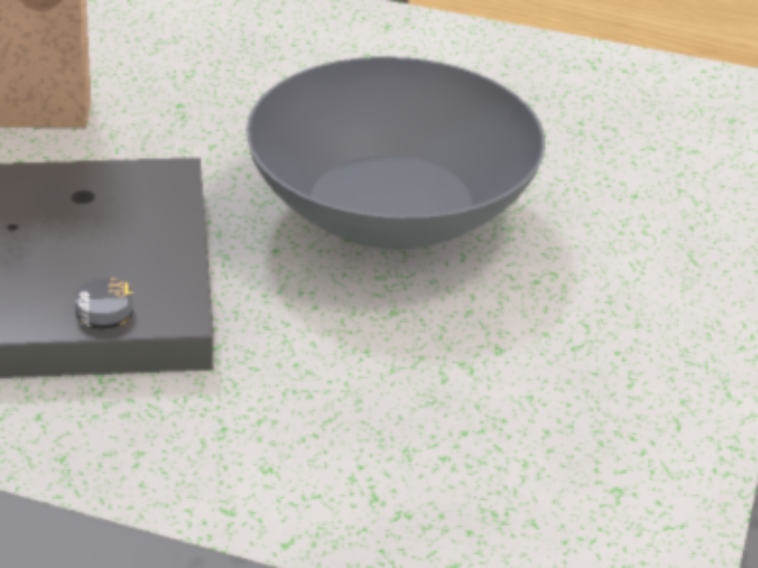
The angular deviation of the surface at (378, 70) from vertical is 19 degrees.
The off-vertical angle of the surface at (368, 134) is 48 degrees.
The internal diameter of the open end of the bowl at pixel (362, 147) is 0.10 m.
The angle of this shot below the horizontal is 37 degrees.
